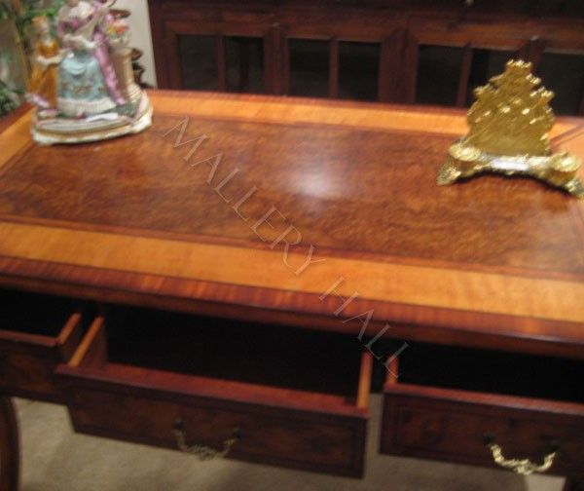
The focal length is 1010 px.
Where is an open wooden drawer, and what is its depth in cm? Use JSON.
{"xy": [224, 388], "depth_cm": 168.3}
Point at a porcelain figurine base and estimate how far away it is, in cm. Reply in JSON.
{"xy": [91, 126], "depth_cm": 201.9}
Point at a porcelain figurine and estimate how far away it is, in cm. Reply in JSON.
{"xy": [44, 66], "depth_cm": 201.9}
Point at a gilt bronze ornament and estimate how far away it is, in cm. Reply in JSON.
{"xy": [511, 134], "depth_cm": 189.1}
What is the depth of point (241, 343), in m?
1.868
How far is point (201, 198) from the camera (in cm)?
184.5
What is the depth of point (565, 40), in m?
2.594
